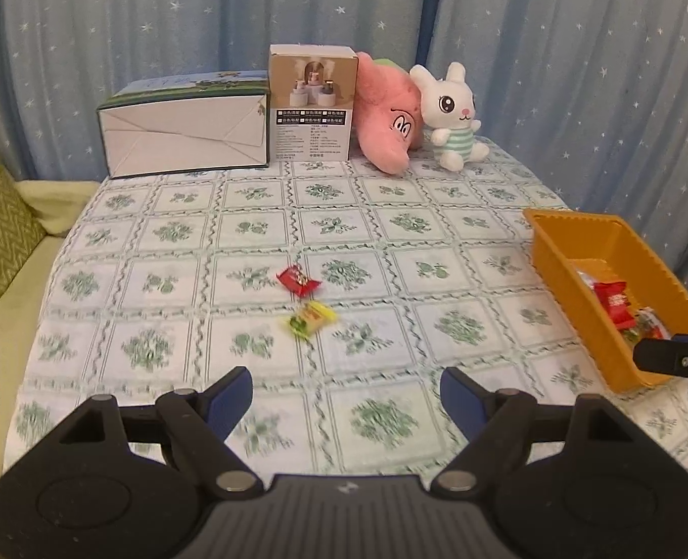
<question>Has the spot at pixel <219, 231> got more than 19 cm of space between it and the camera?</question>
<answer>yes</answer>
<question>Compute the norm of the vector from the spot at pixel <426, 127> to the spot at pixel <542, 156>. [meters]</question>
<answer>That's roughly 0.473 m.</answer>
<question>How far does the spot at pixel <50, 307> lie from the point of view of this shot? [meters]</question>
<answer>Maybe 0.320 m.</answer>
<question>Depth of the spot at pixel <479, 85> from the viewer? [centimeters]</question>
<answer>Close to 72.8 cm.</answer>
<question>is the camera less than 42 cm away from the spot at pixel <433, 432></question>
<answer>yes</answer>
